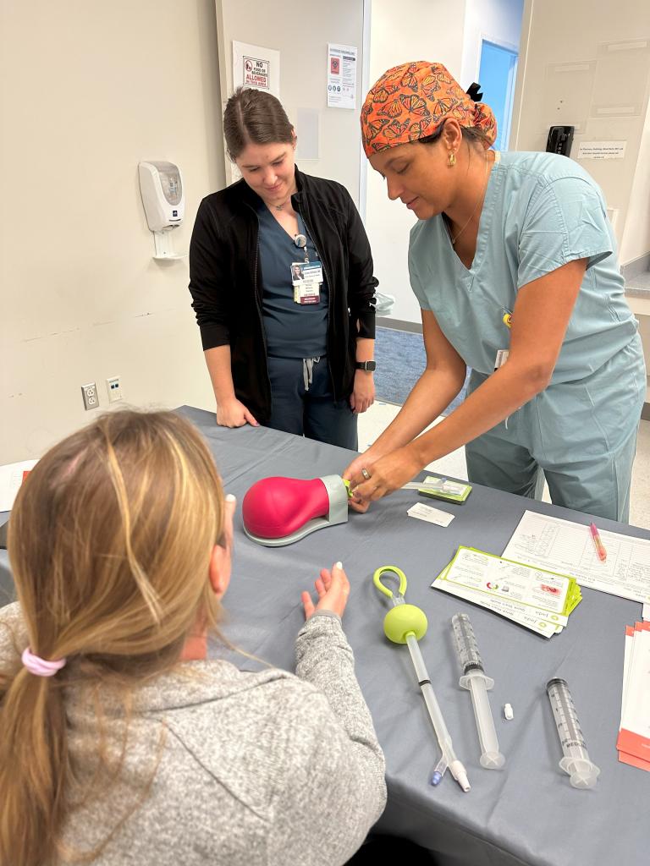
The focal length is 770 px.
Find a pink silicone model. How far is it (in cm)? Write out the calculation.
Position in the image: (283, 506)
Opposite edges: (243, 516), (327, 494)
Apparent span = sqrt((327 - 243)^2 + (516 - 494)^2) = 87 px
Actual span: about 14.9 cm
Depth = focal length * actual span / apparent span = 770 * 14.9 / 87 = 131.9 cm
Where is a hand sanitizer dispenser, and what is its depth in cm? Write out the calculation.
Position in the image: (162, 203)
Opposite edges: (157, 162), (168, 258)
Apparent span = sqrt((168 - 157)^2 + (258 - 162)^2) = 97 px
Actual span: about 30.9 cm
Depth = focal length * actual span / apparent span = 770 * 30.9 / 97 = 245.3 cm
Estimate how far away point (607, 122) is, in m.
2.584
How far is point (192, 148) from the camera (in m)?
2.584
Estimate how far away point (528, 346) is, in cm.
125.6
